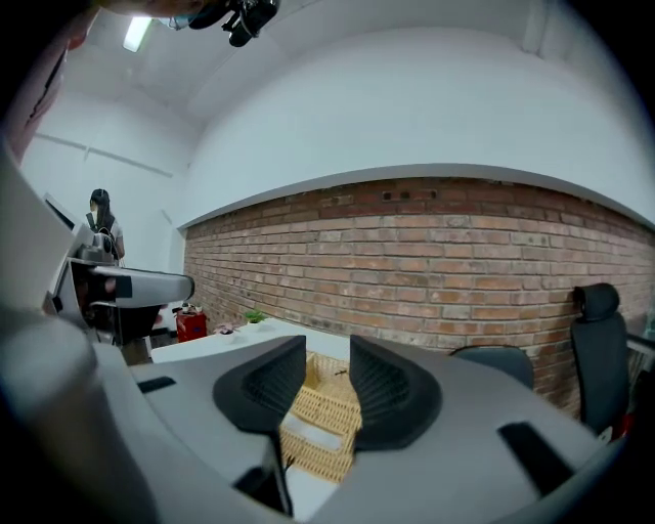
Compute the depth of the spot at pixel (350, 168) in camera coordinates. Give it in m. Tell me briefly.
The depth of the spot at pixel (350, 168) is 0.530 meters.

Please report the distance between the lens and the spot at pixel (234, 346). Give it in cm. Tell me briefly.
Measured from the camera, the spot at pixel (234, 346) is 45.7 centimeters away.

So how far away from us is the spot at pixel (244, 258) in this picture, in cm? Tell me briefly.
The z-distance from the camera to the spot at pixel (244, 258) is 95.4 centimeters.

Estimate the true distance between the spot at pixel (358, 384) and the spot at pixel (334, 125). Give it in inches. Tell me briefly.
Between the spot at pixel (358, 384) and the spot at pixel (334, 125), the distance is 33.4 inches.

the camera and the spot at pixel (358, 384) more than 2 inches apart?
yes

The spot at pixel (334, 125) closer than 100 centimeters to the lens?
yes

